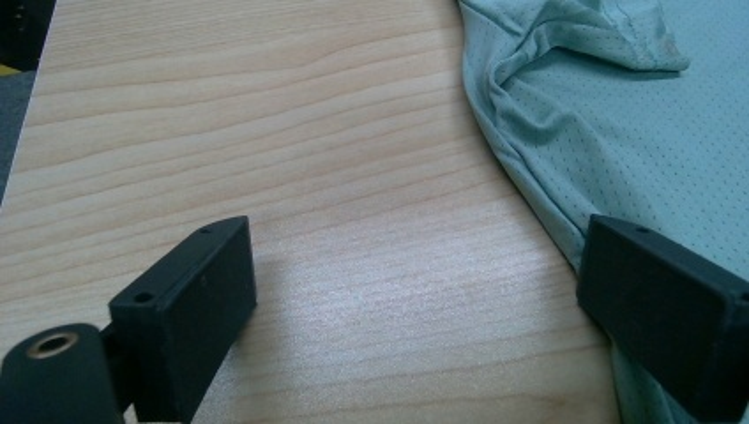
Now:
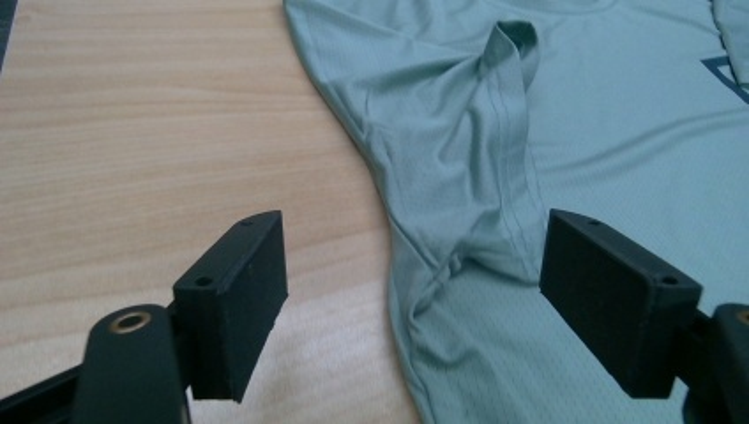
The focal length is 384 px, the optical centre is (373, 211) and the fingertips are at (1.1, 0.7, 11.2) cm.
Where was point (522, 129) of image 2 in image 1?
out of view
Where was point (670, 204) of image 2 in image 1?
out of view
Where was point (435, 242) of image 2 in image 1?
[517, 7]
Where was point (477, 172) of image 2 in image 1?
out of view
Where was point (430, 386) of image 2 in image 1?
[523, 150]
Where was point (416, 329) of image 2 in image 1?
[498, 93]
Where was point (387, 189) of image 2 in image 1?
out of view
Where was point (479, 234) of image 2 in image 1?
[572, 1]
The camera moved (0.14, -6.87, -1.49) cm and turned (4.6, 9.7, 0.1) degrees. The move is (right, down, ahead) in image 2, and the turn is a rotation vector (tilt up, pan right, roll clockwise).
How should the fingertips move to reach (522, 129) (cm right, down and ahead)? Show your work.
Same point in image 1: out of view, so can't triangulate
Depth by eye ≈ 19.7 cm
Right of the camera = (x - centre x) · depth / focal length = (522 - 373) · 19.7 / 384 = 7.6 cm
Down from the camera = (y - centre y) · depth / focal length = (129 - 211) · 19.7 / 384 = -4.2 cm
From the fingertips = (right, down, depth) - fingertips = (7.6, -4.2, 19.7) - (1.1, 0.7, 11.2) = (6.5, -4.9, 8.5) cm
Between the fingers? no
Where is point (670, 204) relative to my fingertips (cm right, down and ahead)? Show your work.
Same point in image 1: out of view, so can't triangulate
Depth by eye ≈ 20.4 cm
Right of the camera ≈ 16.0 cm
Down from the camera ≈ -0.4 cm
From the fingertips = (right, down, depth) - fingertips = (16.0, -0.4, 20.4) - (1.1, 0.7, 11.2) = (14.9, -1.1, 9.2) cm
Between the fingers? no
